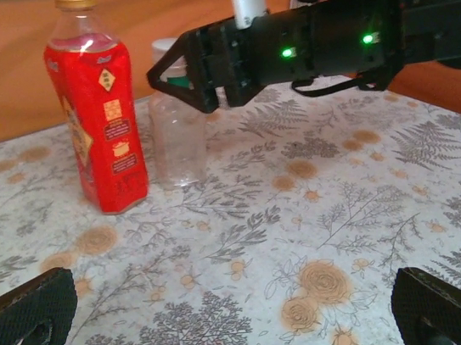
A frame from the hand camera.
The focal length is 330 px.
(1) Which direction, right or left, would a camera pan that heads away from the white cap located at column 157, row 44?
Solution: right
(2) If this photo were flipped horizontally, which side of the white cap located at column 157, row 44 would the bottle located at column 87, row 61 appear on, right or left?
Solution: right
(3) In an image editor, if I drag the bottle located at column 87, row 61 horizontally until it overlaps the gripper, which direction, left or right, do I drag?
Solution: right
